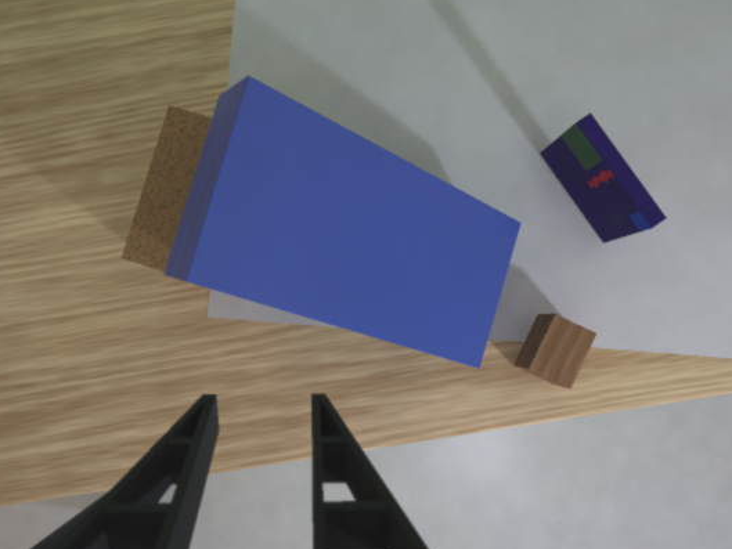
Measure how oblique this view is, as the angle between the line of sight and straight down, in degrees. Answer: 7 degrees.
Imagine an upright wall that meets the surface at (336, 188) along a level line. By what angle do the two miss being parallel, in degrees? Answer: 57 degrees.
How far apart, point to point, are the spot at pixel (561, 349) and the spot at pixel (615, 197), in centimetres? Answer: 11 cm.
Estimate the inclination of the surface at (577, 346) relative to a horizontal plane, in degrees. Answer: 0 degrees.
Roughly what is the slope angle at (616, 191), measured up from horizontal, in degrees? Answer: 89 degrees.
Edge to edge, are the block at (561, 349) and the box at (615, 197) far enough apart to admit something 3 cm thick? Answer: Yes.
